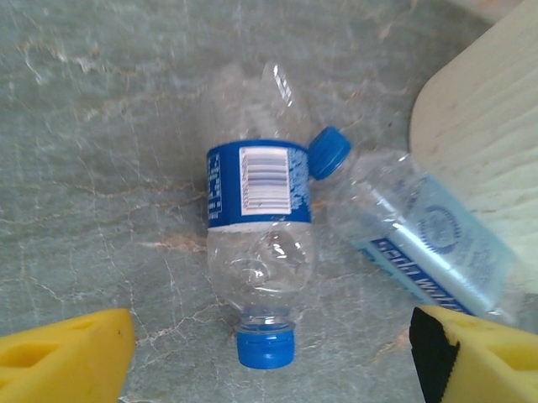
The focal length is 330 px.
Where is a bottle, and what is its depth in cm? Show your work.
Location: (389, 207)
Edges: (311, 142), (517, 313)
Apparent size = √((517 - 311)² + (313 - 142)²) = 268 px
True size ≈ 16.2 cm
Depth = focal length × true size / apparent size = 330 × 16.2 / 268 = 19.9 cm
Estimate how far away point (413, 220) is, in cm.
18.4
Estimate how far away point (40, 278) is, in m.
0.166
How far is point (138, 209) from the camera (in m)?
0.189
